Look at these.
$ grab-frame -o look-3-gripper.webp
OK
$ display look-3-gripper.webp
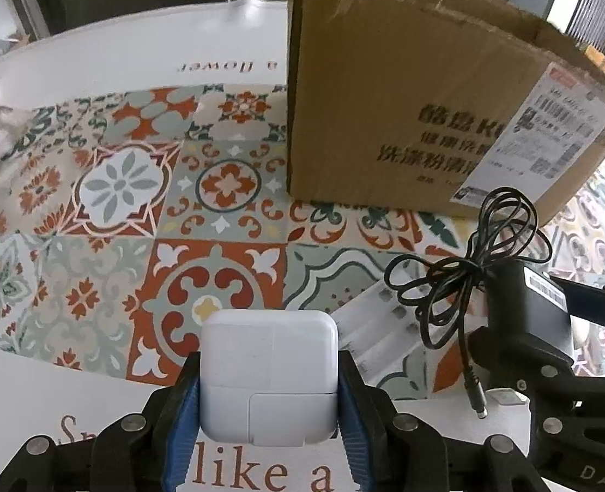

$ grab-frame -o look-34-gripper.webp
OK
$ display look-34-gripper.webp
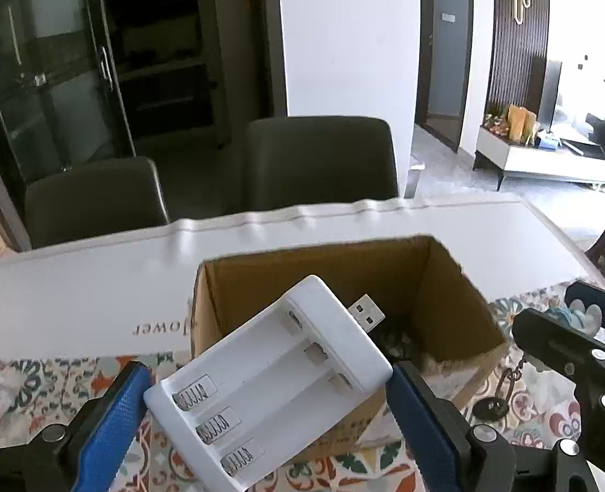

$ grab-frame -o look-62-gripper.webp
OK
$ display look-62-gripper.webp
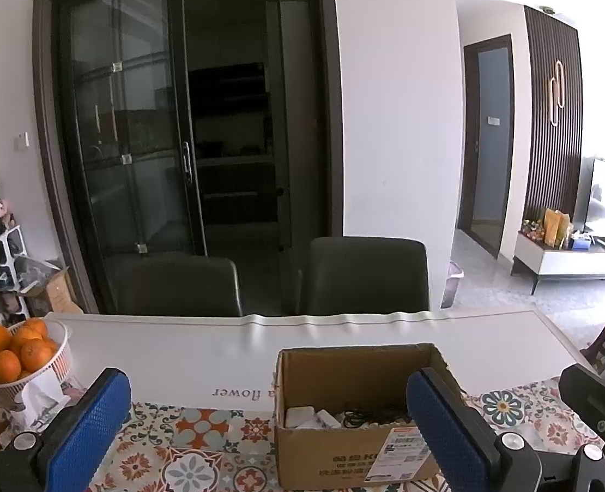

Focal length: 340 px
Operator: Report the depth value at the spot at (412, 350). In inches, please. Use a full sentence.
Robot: Looking through the camera, the spot at (412, 350) is about 18.4 in away.
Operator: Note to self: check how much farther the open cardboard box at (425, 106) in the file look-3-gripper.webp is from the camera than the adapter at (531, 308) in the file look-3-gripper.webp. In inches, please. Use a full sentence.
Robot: The distance from the camera to the open cardboard box at (425, 106) in the file look-3-gripper.webp exceeds that to the adapter at (531, 308) in the file look-3-gripper.webp by 1.5 in.
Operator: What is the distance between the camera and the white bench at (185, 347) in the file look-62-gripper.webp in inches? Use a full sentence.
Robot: Seen from the camera, the white bench at (185, 347) in the file look-62-gripper.webp lies at a depth of 27.1 in.
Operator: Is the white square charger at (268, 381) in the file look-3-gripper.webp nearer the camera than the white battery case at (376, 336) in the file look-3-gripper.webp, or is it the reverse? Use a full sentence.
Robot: Looking at the white square charger at (268, 381) in the file look-3-gripper.webp and the white battery case at (376, 336) in the file look-3-gripper.webp, the camera sits closer to the white square charger.
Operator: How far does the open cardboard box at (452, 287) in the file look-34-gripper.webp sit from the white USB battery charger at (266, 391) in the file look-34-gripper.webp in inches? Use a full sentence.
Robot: The distance of the white USB battery charger at (266, 391) in the file look-34-gripper.webp from the open cardboard box at (452, 287) in the file look-34-gripper.webp is about 9.8 in.
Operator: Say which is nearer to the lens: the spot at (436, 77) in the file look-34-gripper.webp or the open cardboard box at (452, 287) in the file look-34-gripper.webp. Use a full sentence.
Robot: Of the spot at (436, 77) in the file look-34-gripper.webp and the open cardboard box at (452, 287) in the file look-34-gripper.webp, the camera is closer to the open cardboard box at (452, 287) in the file look-34-gripper.webp.
